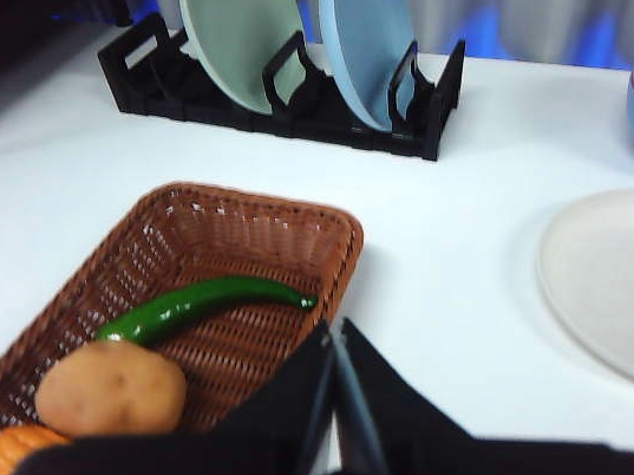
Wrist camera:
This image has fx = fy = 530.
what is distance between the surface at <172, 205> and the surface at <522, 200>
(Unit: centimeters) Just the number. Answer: 33.5
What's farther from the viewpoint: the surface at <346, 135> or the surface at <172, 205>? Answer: surface at <346, 135>
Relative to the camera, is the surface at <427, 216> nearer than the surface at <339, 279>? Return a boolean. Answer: False
